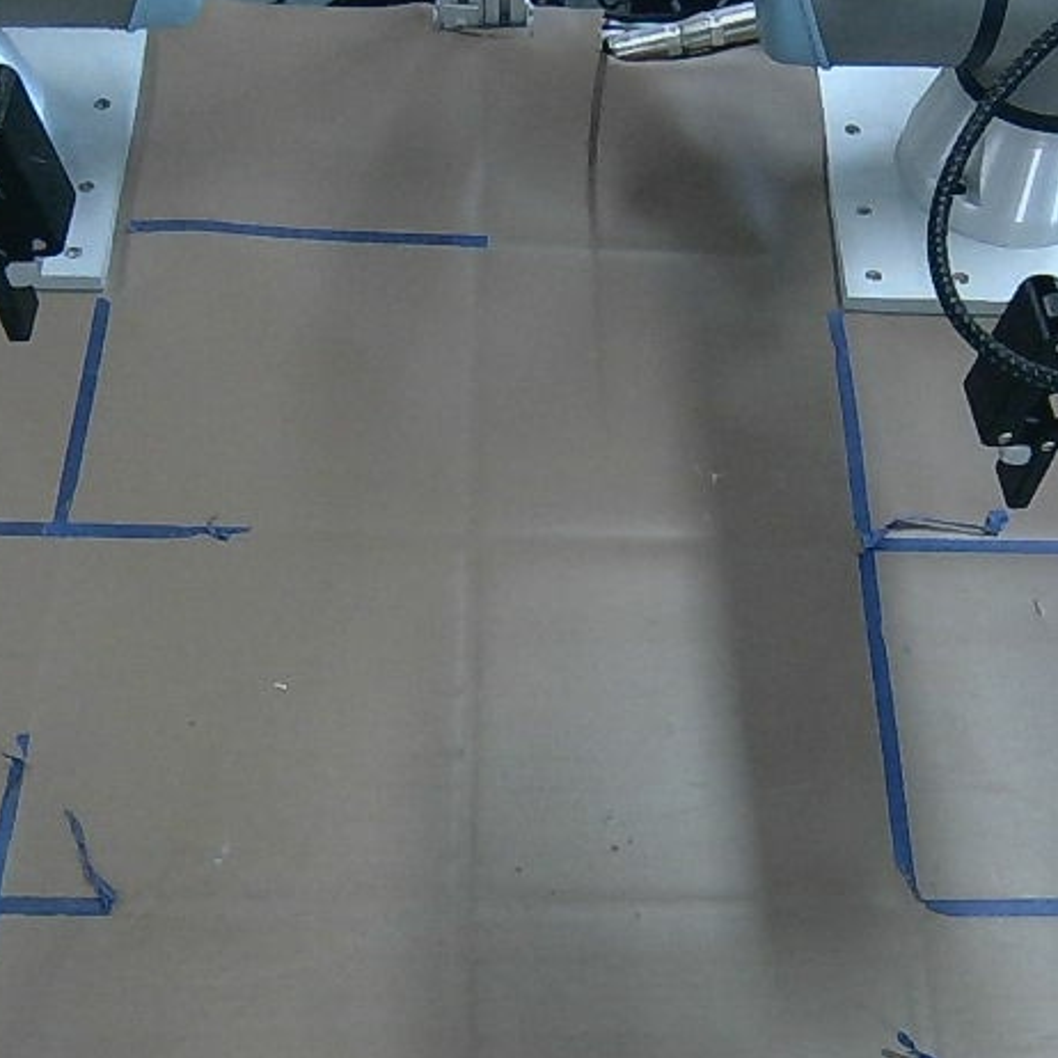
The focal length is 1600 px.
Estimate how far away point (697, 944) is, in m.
0.85
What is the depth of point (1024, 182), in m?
1.07
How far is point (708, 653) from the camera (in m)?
0.94
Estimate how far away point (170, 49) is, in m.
1.17
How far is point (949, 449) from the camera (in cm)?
102.9
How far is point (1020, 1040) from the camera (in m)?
0.83
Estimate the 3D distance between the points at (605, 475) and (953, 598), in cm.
22.8
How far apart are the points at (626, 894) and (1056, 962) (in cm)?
23.4
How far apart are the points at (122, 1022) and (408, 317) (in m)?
0.49
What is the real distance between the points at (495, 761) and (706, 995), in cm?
17.7
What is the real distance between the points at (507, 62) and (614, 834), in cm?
60.9
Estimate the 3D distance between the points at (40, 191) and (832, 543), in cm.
56.8
